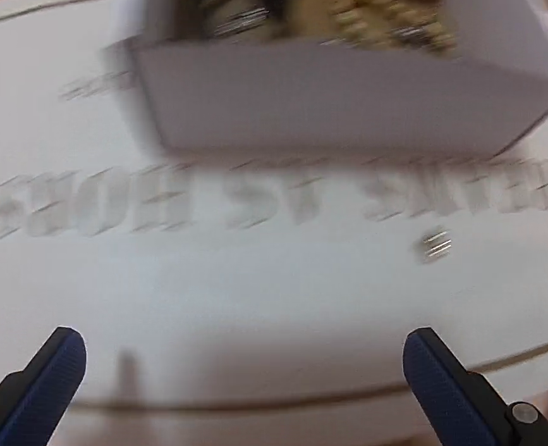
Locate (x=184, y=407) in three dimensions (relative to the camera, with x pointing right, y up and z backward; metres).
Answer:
(-0.034, -0.072, -0.137)

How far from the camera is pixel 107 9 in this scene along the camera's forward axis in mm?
191

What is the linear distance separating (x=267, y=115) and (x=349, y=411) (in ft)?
0.399

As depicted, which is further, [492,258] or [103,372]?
[492,258]

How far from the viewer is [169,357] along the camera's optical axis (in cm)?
14.2

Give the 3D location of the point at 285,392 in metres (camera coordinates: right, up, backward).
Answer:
(0.005, -0.067, -0.143)

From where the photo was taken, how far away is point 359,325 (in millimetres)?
153

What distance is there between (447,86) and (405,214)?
64 millimetres

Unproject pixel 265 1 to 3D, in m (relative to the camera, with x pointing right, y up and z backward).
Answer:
(-0.003, 0.118, -0.183)

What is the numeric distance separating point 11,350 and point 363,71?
0.584 feet

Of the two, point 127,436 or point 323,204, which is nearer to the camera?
point 127,436

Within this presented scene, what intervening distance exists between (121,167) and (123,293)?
57mm

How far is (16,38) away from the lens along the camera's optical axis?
18.1 centimetres

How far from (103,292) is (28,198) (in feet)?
0.198

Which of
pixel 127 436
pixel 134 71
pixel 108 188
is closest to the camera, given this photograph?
pixel 134 71

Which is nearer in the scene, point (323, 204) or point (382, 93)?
point (382, 93)

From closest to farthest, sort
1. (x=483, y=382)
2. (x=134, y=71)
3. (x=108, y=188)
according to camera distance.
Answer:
(x=483, y=382) < (x=134, y=71) < (x=108, y=188)

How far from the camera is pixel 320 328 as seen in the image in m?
0.152

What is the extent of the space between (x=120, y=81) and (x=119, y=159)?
0.045 m

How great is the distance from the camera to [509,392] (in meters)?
0.150

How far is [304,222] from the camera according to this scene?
164 millimetres

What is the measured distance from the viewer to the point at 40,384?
7.7cm

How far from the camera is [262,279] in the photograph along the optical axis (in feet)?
0.509
